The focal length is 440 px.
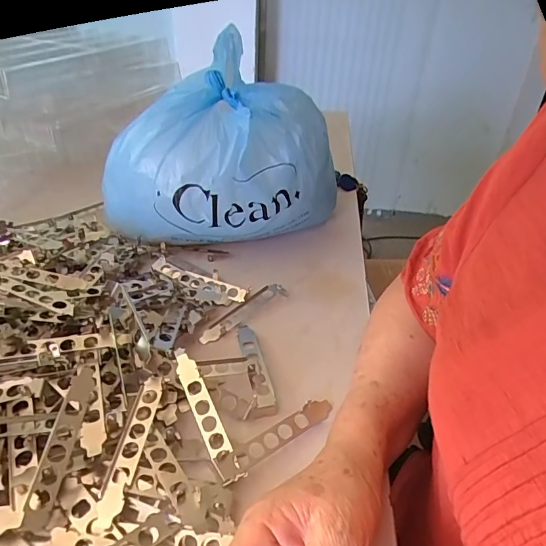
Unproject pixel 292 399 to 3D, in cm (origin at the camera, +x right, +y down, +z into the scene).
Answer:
(1.8, 11.8, 41.1)

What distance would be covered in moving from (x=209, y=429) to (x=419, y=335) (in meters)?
0.200

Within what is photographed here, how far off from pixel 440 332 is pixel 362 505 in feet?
0.375

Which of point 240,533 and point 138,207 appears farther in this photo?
point 138,207

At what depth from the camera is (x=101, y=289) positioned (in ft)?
1.545

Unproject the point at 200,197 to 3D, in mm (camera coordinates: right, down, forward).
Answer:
(-85, -89, 521)

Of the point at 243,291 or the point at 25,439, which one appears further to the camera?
the point at 243,291

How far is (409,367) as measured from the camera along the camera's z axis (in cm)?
37.3

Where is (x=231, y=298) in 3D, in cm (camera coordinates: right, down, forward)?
(-4.9, 3.0, 52.7)

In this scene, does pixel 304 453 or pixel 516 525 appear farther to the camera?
pixel 304 453

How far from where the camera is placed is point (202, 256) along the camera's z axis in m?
0.599

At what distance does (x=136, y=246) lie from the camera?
1.931ft

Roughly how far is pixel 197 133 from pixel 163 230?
0.433 ft

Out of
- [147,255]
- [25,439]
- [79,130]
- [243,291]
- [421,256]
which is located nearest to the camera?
[25,439]

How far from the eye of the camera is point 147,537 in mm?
306

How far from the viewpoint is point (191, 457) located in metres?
0.358

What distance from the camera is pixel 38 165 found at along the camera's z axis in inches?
30.33

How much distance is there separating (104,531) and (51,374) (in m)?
0.140

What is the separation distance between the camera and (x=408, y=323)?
0.403 meters

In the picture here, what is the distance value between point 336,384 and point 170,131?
35.5cm

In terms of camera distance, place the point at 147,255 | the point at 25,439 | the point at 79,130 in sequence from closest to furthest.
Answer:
the point at 25,439 < the point at 147,255 < the point at 79,130

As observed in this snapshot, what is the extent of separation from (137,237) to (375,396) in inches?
16.19

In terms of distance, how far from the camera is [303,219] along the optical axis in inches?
24.34
